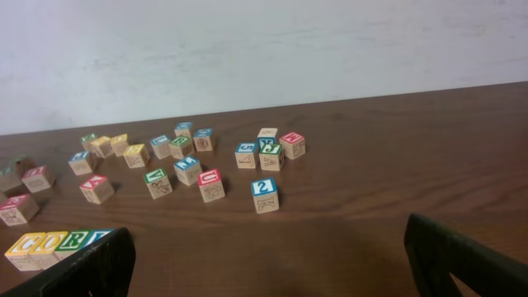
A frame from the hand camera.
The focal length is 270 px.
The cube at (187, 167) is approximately 3.7 cm in width.
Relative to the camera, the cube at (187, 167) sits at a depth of 39.3 cm.
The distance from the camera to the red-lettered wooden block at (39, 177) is 43.8 cm.
